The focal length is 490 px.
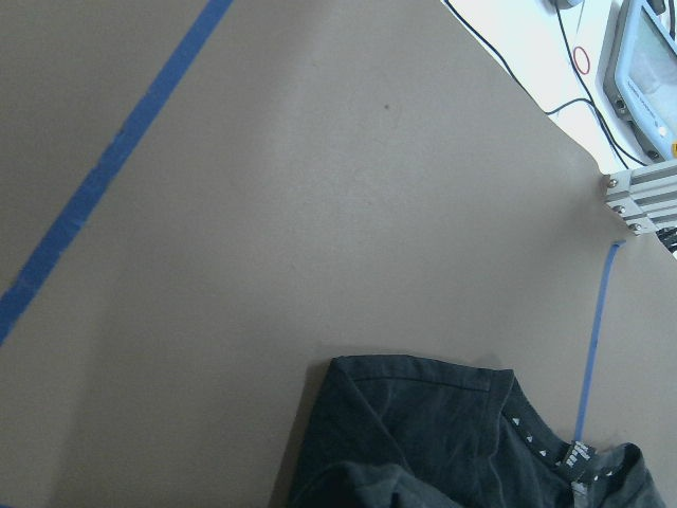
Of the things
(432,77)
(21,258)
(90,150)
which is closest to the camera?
(21,258)

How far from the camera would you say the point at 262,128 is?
10.85 inches

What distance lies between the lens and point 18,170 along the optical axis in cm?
20.7

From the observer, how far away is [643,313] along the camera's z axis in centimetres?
48.6

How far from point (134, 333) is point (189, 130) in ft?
0.34

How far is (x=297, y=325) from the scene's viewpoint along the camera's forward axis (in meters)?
0.27

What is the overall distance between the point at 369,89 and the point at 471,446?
0.24 metres

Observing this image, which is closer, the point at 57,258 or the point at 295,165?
the point at 57,258

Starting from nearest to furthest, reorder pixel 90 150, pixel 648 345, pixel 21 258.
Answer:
pixel 21 258 → pixel 90 150 → pixel 648 345

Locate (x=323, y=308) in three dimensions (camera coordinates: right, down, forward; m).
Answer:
(-0.009, 0.029, 0.281)

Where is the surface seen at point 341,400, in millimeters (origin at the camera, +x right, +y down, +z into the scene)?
(1, 78, 269)

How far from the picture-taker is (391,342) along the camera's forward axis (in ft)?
1.00

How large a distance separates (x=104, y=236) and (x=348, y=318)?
5.44 inches

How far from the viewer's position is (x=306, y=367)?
27.0 centimetres

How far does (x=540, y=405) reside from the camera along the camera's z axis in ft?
1.24

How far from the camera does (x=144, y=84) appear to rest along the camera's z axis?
24.2 centimetres

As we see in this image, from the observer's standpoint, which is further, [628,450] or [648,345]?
[648,345]

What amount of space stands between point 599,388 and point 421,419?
21.2cm

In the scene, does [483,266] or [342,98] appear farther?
[483,266]

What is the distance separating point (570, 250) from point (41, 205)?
15.56 inches

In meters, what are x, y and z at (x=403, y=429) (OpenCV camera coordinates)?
(0.039, 0.103, 0.296)

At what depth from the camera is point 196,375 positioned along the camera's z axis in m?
0.24

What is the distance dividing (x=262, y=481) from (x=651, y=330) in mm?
428
